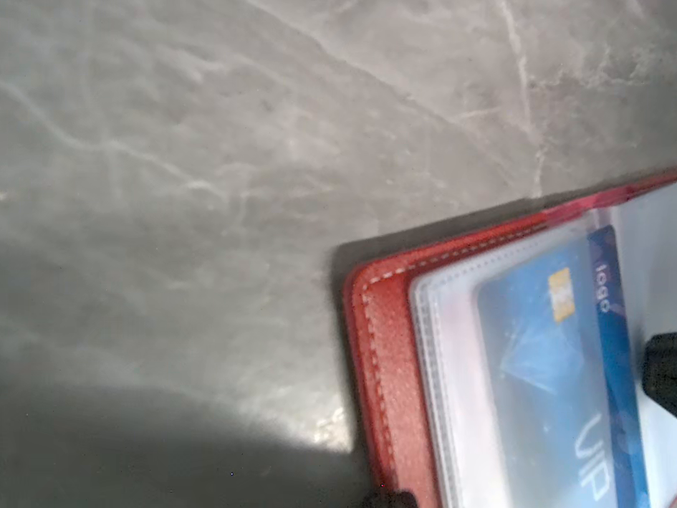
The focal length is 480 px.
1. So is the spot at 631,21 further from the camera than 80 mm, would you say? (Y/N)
Y
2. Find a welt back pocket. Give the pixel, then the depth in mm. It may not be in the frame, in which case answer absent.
absent
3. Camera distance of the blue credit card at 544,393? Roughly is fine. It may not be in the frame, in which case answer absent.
around 111 mm
